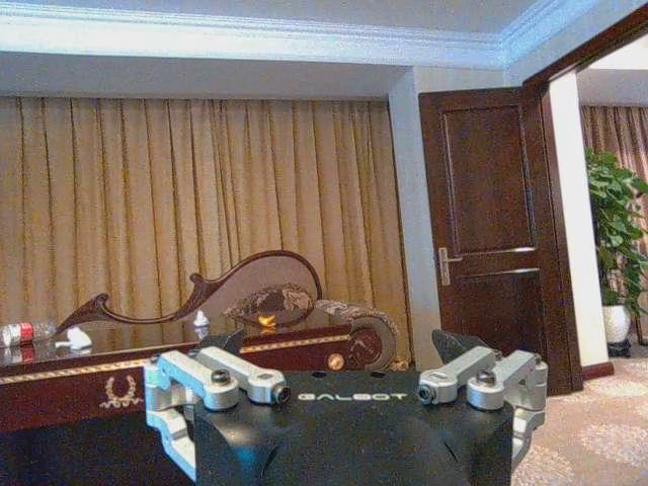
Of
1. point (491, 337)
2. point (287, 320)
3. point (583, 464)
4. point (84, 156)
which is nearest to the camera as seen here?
point (287, 320)

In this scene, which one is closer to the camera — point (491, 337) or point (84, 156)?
point (491, 337)

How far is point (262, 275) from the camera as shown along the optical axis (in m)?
2.60

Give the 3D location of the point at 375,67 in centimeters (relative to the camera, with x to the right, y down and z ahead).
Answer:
(37.3, -121.6, 268.9)

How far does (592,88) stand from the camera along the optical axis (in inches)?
137.89

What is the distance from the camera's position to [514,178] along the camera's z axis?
8.390ft

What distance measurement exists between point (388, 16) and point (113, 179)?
224.9 centimetres

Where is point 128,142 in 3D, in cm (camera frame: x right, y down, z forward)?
(-146.2, -78.8, 299.7)

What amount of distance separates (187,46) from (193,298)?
1555 mm

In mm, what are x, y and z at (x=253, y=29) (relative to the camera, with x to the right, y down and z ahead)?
(-418, -1357, 2472)

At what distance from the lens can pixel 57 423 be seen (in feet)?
3.03

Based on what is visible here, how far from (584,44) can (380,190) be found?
1.72 metres

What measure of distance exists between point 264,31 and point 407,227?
5.392 ft

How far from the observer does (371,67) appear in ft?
8.81

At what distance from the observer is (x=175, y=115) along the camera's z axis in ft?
10.12

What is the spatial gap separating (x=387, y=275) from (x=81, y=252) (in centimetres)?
240.7

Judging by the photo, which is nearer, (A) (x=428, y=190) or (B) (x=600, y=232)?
(A) (x=428, y=190)

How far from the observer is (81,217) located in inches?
113.93

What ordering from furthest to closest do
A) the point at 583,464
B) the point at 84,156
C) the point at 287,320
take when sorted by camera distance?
the point at 84,156 > the point at 583,464 > the point at 287,320

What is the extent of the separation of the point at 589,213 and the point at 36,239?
396.7cm

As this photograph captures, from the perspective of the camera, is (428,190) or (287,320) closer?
(287,320)

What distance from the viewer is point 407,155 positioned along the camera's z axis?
2866mm

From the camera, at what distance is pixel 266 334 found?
1039 millimetres
